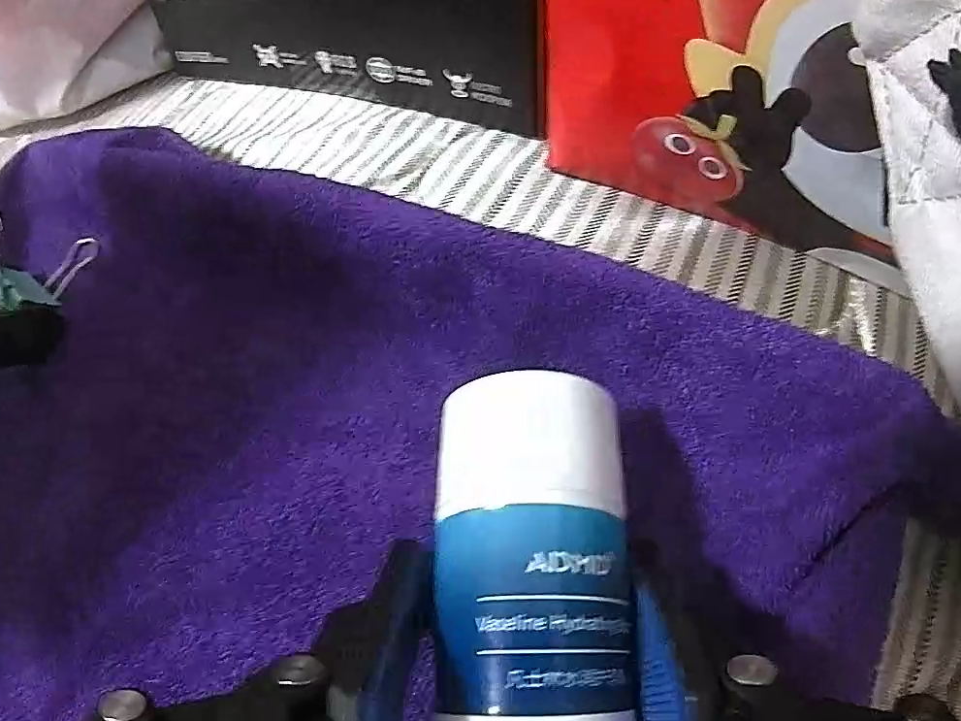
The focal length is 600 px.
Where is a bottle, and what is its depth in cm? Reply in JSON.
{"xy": [536, 613], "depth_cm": 8.7}
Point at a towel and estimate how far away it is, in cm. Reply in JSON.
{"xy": [153, 507], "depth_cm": 13.3}
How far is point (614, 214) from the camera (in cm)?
17.9
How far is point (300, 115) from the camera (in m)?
0.214
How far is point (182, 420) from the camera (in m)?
0.144
